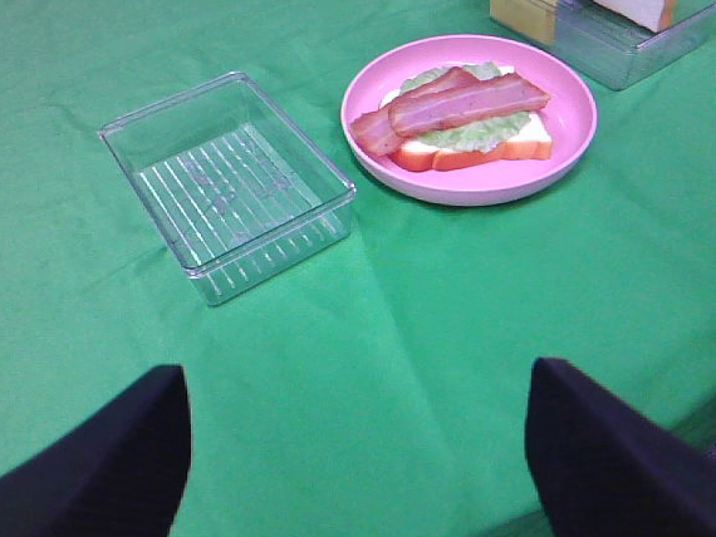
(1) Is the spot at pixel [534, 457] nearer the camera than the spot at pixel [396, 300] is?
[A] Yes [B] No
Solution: A
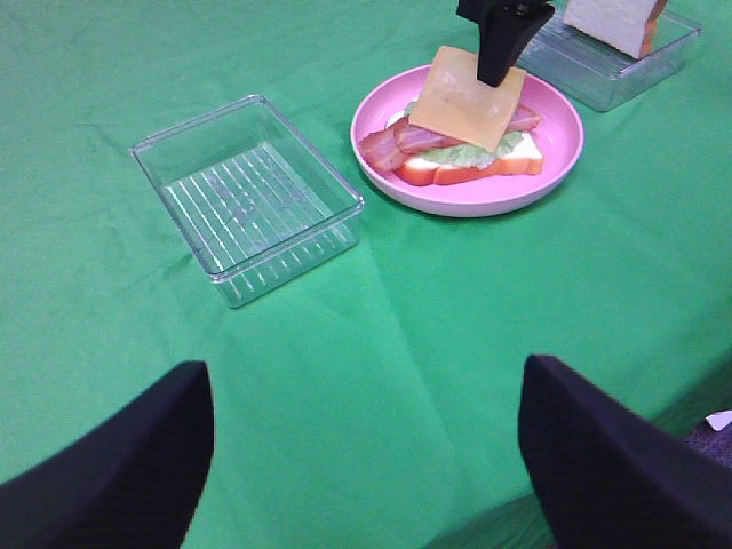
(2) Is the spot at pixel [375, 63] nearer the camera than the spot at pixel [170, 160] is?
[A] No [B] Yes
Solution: A
